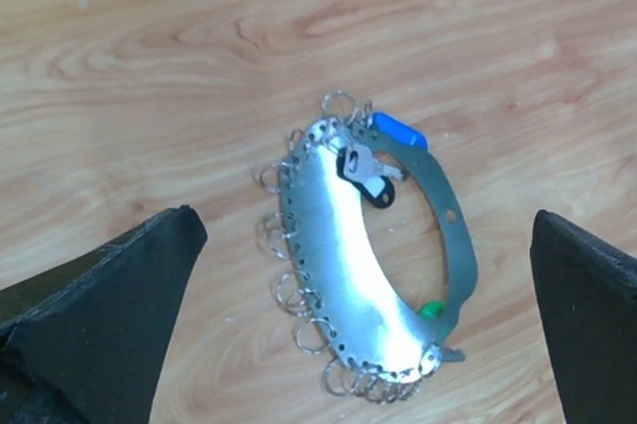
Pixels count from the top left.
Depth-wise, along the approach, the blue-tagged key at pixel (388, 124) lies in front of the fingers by 19 cm.
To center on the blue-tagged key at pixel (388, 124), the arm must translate right.
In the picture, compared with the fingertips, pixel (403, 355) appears lower.
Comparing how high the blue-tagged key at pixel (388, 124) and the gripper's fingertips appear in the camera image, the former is higher.
